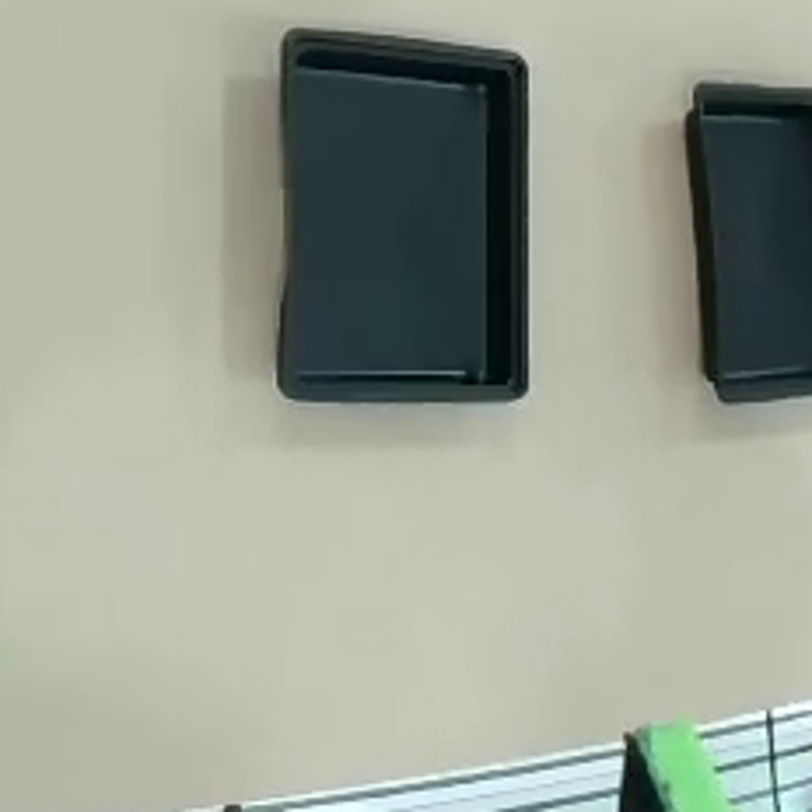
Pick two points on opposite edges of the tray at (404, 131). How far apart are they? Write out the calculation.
Physical size ≈ 12.9 cm
Edge pixels: (288, 215), (526, 215)
Apparent size = 526 - 288 = 238 px
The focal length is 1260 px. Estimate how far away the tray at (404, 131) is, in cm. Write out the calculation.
Depth = focal length · physical size / apparent size = 1260 · 12.9 / 238 = 68.3 cm
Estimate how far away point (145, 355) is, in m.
0.632
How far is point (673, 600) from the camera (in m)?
0.728
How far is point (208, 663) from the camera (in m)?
0.641
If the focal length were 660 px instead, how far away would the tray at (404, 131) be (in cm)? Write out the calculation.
Depth = focal length · physical size / apparent size = 660 · 12.9 / 238 = 35.8 cm
